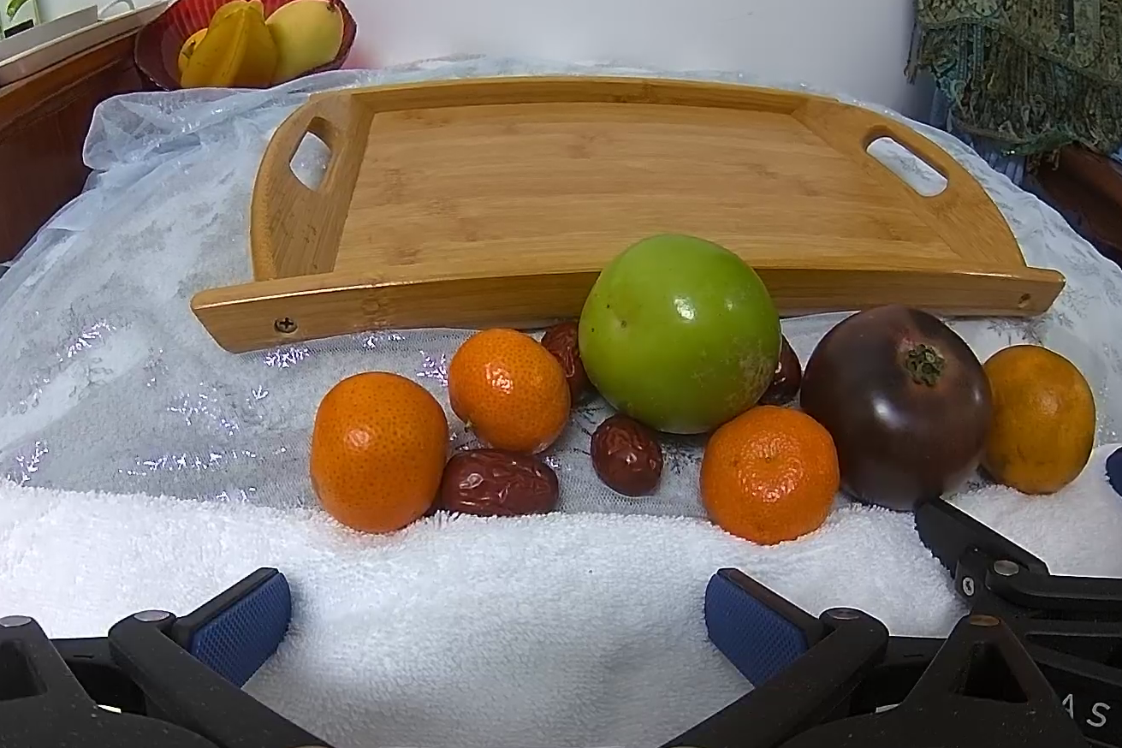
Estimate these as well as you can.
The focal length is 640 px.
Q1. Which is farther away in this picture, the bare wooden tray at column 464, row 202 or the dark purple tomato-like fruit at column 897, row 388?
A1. My answer is the bare wooden tray.

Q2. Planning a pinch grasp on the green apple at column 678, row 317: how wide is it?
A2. 5.7 centimetres wide.

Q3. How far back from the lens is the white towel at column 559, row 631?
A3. Somewhere near 13.9 centimetres.

